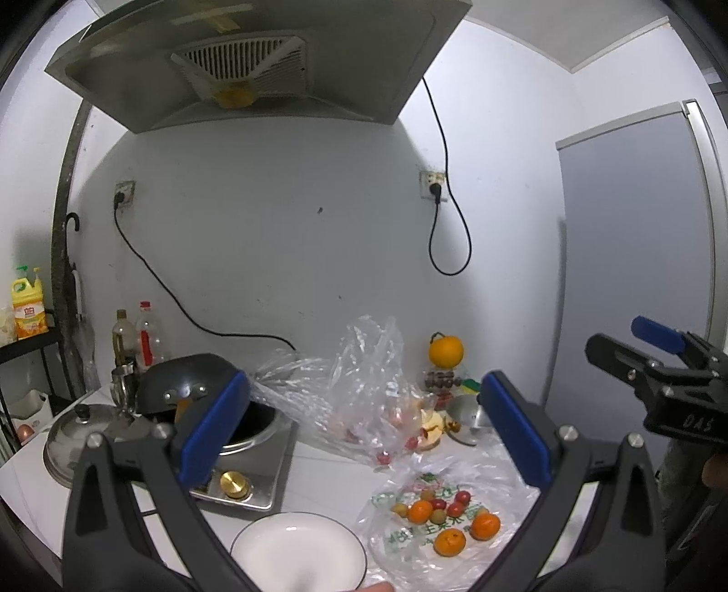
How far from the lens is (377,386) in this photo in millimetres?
514

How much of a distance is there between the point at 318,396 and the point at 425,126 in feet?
2.745

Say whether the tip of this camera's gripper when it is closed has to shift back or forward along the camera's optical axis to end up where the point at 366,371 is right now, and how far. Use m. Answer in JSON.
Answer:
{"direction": "forward", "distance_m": 0.373}

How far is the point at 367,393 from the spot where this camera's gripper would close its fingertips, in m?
0.396

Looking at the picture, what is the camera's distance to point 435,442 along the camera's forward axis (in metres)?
0.554

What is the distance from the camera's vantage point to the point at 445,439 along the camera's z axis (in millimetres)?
570

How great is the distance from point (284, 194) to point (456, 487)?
810mm

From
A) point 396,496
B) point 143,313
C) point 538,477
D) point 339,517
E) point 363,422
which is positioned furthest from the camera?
point 143,313

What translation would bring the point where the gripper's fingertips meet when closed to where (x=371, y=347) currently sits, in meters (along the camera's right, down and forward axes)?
(0.020, 0.068, 0.398)

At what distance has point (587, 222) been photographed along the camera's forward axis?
1.830 ft

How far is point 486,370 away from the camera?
87.5 centimetres

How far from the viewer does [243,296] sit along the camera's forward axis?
731 millimetres

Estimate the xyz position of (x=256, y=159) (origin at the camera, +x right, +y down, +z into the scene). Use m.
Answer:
(-0.303, -0.389, 0.697)

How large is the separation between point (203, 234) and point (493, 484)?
0.922 m

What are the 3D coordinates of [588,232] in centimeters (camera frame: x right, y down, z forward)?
(61.7, -16.6, 55.8)

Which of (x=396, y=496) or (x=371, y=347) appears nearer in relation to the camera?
(x=396, y=496)

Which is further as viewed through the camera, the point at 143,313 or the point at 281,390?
the point at 143,313

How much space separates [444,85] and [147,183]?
3.465ft

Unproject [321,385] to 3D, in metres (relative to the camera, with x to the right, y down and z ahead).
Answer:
(-0.088, 0.201, 0.586)

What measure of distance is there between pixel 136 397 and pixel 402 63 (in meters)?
0.938

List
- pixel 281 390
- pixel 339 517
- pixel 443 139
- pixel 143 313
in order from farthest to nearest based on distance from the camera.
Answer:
1. pixel 443 139
2. pixel 143 313
3. pixel 281 390
4. pixel 339 517

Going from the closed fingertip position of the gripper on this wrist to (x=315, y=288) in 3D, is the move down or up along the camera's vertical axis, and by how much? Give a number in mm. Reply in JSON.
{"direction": "up", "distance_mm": 50}

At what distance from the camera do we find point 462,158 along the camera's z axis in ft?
2.595

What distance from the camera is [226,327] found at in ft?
2.396

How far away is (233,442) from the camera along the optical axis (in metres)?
0.392

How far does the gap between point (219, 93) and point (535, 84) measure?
4.202 feet

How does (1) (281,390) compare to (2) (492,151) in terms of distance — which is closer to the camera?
(1) (281,390)
